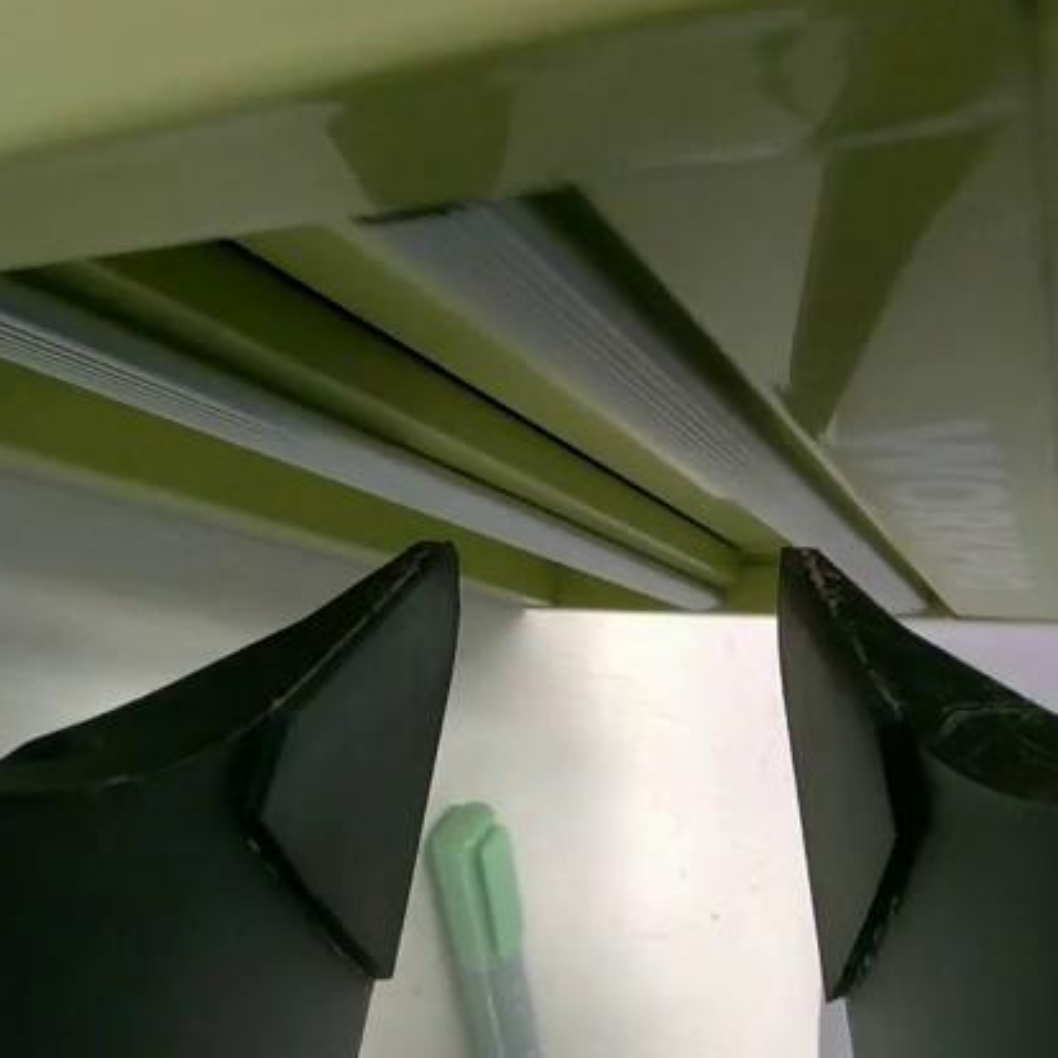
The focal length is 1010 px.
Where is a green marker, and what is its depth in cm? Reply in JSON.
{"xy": [474, 867], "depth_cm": 29.6}
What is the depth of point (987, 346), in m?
0.092
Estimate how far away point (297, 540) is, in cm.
23.3
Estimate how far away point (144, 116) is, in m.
0.064
